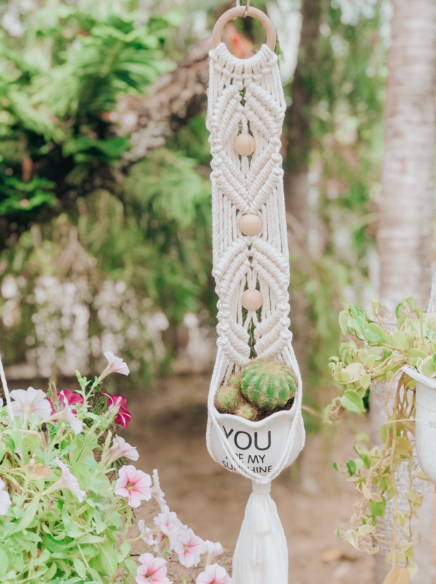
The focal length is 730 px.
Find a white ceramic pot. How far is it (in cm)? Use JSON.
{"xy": [256, 440], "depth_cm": 76.3}
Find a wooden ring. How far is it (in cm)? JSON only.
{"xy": [241, 13], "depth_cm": 78.5}
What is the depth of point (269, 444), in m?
0.764
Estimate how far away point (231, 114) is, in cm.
78.5
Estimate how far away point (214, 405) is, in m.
0.789
